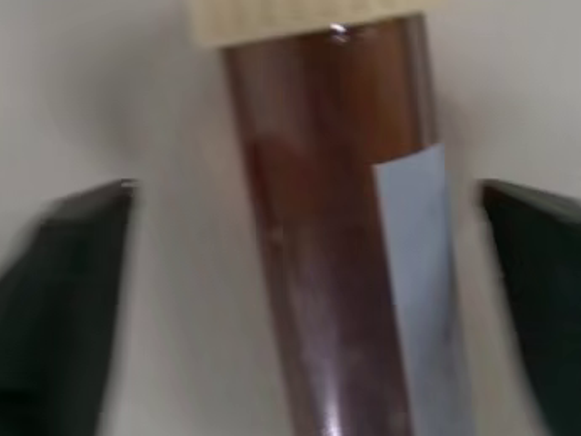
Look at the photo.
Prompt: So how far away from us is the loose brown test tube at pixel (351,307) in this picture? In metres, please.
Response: 0.09 m.

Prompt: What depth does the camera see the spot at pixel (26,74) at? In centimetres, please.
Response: 10 cm.

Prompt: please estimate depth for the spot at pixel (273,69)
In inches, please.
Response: 3 in.

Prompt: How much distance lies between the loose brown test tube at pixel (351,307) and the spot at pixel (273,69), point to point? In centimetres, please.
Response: 3 cm.

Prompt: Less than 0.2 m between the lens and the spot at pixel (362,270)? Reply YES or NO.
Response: YES.

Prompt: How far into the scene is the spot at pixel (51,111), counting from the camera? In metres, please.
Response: 0.11 m.

